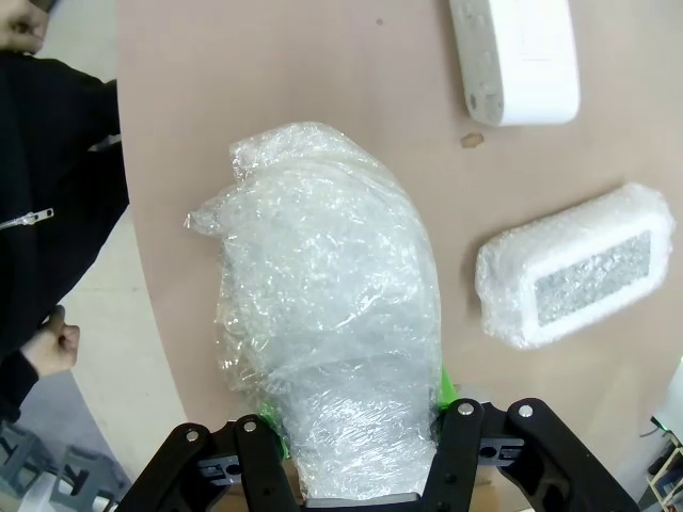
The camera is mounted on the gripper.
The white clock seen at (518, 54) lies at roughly 15 cm from the camera.
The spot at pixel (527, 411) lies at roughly 9 cm from the camera.
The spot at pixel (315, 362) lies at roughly 10 cm from the camera.
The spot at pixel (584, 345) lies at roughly 32 cm from the camera.
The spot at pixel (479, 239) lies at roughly 27 cm from the camera.
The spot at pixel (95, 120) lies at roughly 37 cm from the camera.
